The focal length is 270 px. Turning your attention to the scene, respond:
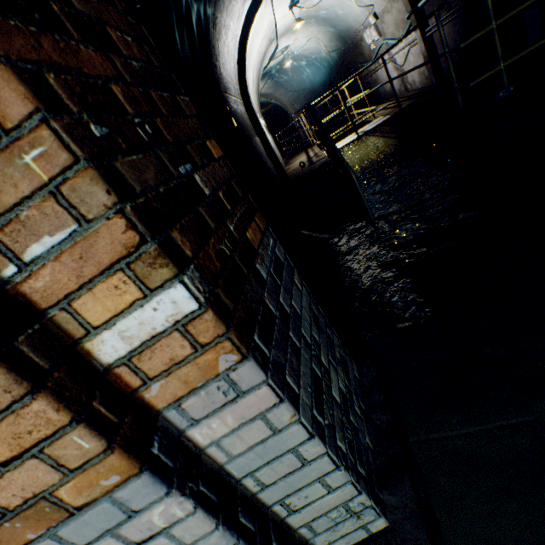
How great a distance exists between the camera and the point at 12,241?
541 mm

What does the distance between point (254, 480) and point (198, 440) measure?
0.26 metres

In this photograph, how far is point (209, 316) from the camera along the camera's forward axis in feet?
2.16

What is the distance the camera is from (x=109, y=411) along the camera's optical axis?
0.61m

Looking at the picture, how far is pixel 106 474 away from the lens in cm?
58

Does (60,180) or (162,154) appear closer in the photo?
(60,180)

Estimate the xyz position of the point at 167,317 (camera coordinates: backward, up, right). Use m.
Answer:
(-0.64, -0.11, -0.25)

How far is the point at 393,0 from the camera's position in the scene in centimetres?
680

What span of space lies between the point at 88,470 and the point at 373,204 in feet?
18.7

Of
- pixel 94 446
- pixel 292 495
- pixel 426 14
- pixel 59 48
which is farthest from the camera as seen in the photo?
pixel 426 14

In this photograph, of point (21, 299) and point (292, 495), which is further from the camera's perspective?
point (292, 495)

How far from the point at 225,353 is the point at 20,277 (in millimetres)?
470

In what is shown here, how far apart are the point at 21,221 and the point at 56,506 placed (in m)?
0.60

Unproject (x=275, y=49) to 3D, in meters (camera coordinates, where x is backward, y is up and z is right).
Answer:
(-10.97, 8.96, 0.12)

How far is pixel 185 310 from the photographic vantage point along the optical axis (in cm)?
65

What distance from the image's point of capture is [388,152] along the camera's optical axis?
8.05 metres

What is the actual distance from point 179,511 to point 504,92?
5189 millimetres

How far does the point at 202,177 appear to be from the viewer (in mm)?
952

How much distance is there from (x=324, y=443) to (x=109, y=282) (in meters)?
0.82

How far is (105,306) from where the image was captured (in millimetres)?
614

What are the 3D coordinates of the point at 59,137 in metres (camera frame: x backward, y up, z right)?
(-0.49, 0.24, -0.39)

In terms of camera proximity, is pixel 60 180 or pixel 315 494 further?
pixel 315 494

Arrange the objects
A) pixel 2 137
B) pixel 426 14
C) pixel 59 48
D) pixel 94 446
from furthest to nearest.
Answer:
pixel 426 14, pixel 59 48, pixel 94 446, pixel 2 137
